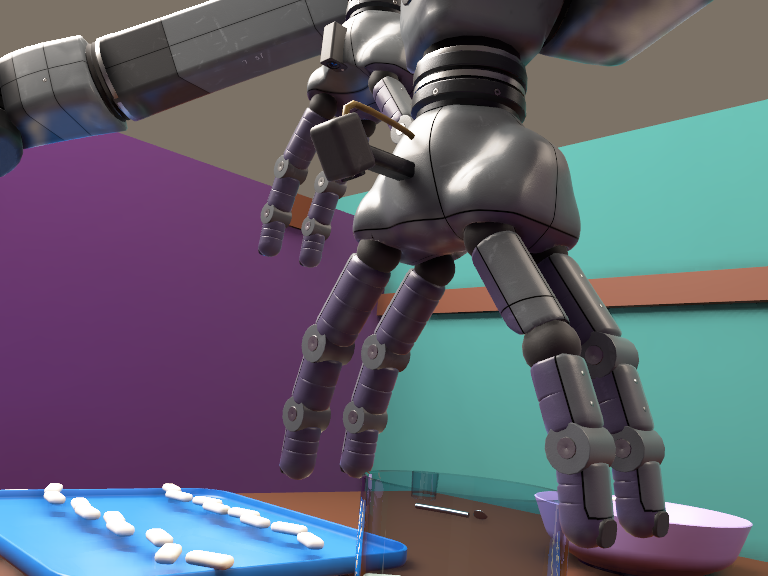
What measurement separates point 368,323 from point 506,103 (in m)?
1.881

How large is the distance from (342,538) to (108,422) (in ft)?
2.568

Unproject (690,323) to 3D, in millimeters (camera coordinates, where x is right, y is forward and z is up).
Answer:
(682, 1529, -79)

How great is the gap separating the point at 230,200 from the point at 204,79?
4.126 ft

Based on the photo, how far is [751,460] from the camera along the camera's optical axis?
1390 mm

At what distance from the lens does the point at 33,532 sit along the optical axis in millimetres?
924

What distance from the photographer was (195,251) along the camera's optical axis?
1794mm

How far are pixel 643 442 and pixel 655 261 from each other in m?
1.443

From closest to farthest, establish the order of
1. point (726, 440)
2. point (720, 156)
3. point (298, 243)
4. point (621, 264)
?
point (726, 440) → point (720, 156) → point (621, 264) → point (298, 243)

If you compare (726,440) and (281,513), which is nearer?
(281,513)

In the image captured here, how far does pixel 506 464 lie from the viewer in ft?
5.912

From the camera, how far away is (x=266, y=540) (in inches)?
40.18

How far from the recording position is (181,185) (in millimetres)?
1776

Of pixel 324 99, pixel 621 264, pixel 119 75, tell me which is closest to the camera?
pixel 324 99

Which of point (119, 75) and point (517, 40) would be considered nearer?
point (517, 40)

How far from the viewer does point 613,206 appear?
1.721 metres

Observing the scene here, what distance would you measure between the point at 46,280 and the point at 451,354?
108.2 cm

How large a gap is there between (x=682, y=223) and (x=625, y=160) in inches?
9.19

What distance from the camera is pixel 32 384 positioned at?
1.502 metres

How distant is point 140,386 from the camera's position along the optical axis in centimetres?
167.1

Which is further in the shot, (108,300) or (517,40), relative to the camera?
(108,300)

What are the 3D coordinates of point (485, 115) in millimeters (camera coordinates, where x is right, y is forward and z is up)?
(49, 330, 83)

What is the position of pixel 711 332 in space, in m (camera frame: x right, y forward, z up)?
(0.711, 1.493, -0.097)
